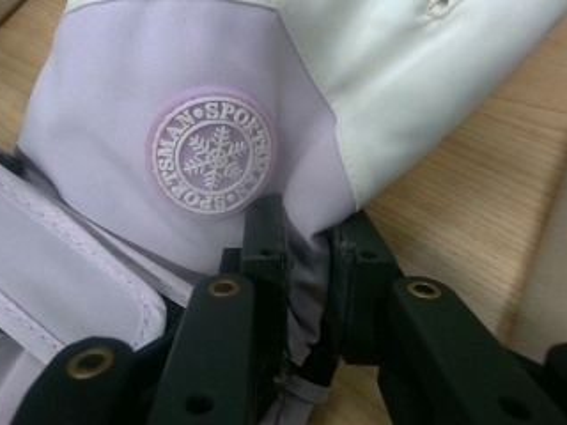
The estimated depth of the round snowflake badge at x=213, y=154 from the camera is 0.09 metres.
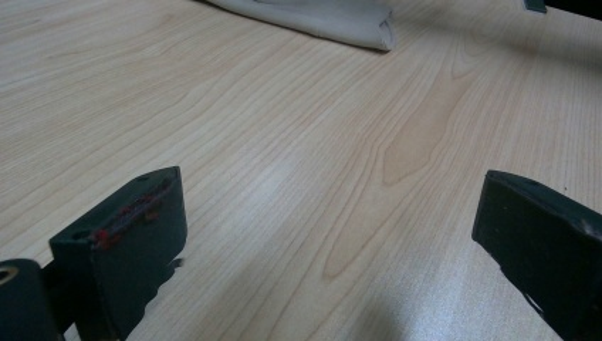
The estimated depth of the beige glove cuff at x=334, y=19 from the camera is 0.26 metres.
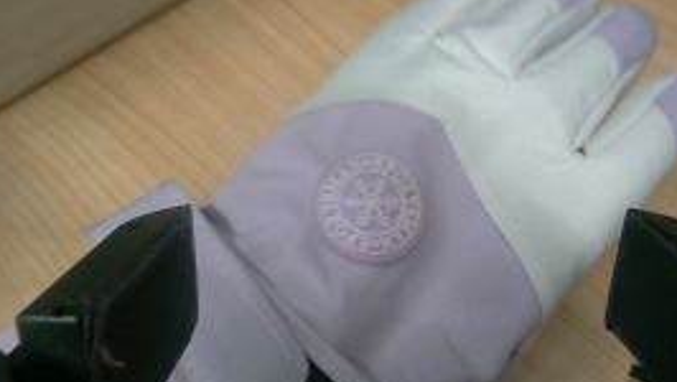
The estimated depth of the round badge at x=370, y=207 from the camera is 0.14 metres.
